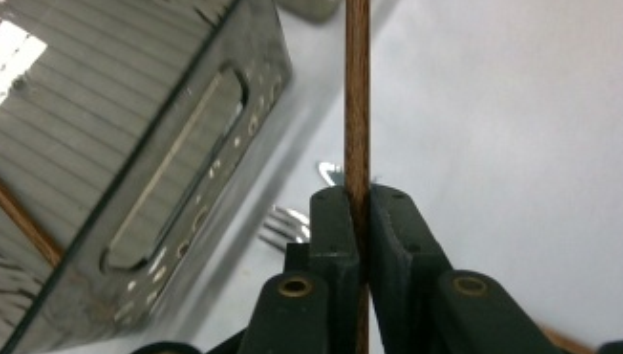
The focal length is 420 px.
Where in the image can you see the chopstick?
(358,77)

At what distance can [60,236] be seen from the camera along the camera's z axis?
0.199 m

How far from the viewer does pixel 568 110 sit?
7.49 inches

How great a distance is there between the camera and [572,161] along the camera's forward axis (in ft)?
0.602

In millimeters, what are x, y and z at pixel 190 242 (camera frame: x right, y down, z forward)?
(-55, 30, 188)

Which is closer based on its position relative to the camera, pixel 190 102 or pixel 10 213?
pixel 190 102

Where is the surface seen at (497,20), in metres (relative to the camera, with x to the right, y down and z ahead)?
(0.093, -0.078, 0.207)

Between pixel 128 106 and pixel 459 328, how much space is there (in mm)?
201

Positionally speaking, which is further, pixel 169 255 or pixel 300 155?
pixel 300 155

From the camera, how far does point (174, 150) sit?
0.143 metres

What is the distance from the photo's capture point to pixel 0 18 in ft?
0.785

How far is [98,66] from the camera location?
223 millimetres

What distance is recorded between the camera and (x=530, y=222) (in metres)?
0.179

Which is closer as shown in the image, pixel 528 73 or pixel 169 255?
pixel 169 255

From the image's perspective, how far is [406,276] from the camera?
73mm

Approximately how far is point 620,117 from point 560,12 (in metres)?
0.060

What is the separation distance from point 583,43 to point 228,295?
20.7cm

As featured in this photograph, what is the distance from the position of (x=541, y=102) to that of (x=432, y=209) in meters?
0.074
